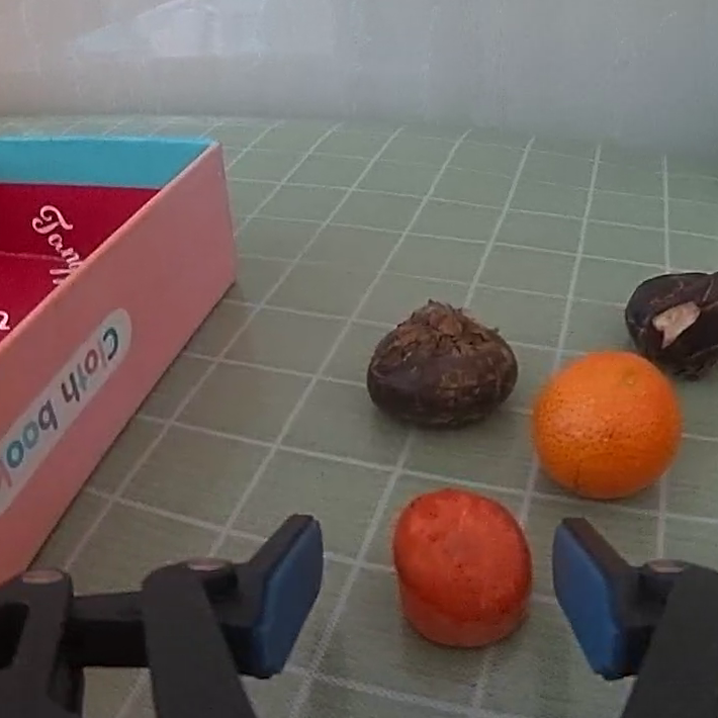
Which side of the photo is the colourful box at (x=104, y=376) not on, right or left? right
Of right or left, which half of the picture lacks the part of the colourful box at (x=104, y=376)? right
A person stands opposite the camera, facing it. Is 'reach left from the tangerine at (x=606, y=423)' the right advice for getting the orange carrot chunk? no
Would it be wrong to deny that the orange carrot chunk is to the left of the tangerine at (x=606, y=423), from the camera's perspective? yes
